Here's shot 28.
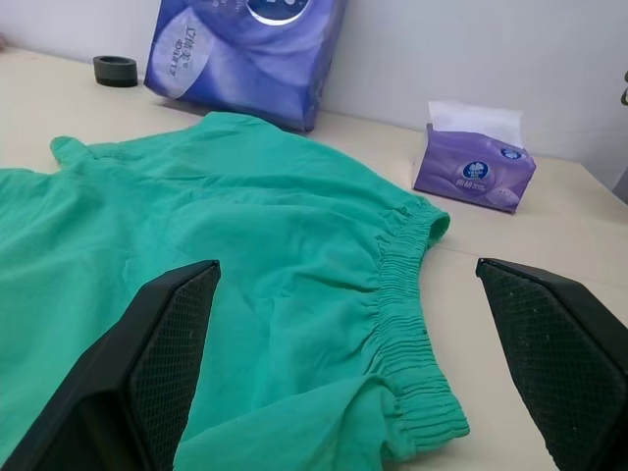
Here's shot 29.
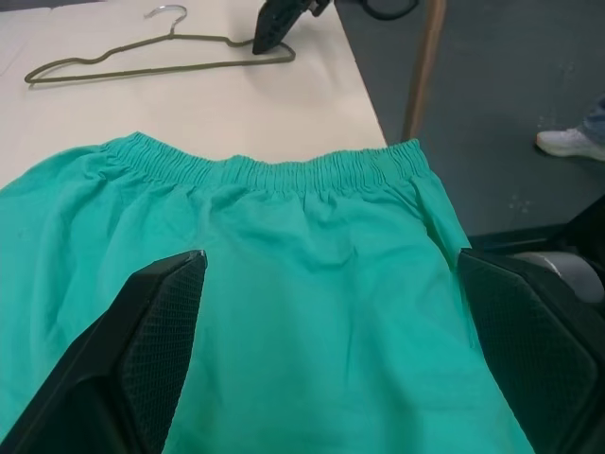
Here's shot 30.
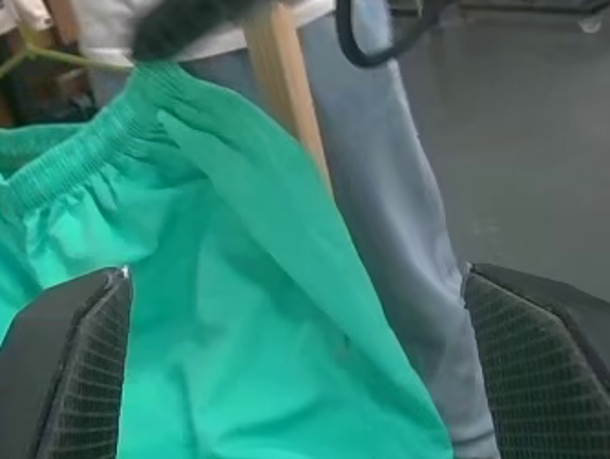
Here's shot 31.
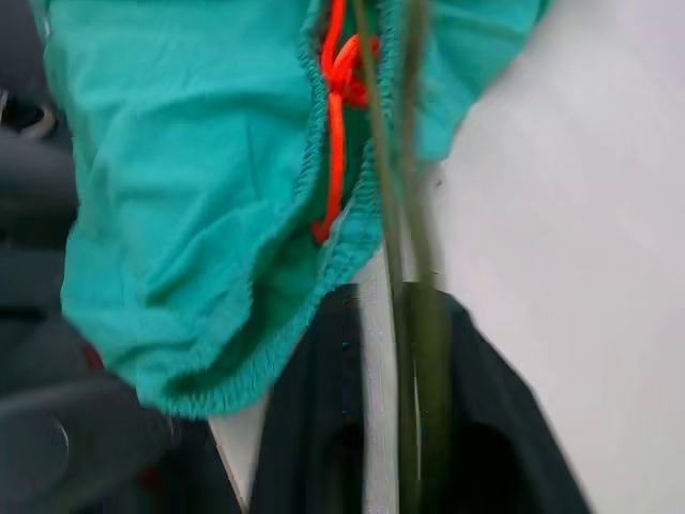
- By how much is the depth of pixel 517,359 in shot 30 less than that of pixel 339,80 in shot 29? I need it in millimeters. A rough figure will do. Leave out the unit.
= 264
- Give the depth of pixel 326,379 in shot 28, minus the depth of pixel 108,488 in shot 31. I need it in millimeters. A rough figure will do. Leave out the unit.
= -113
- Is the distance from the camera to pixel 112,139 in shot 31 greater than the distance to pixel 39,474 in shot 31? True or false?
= False
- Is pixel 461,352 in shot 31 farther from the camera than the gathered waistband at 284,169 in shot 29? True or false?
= False
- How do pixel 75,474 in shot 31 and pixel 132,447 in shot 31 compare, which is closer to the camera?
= pixel 75,474 in shot 31
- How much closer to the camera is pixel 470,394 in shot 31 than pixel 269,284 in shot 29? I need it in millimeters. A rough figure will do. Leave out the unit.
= 143
